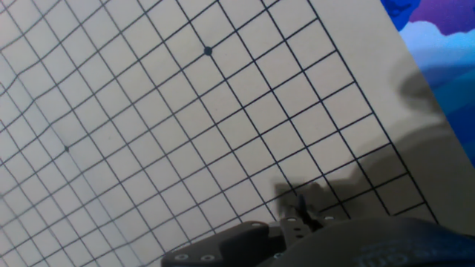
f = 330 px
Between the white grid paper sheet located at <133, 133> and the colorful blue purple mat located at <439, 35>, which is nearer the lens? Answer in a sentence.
The colorful blue purple mat is closer to the camera.
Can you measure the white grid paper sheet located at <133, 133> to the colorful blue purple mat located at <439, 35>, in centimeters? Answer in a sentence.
My estimate is 21.5 cm.
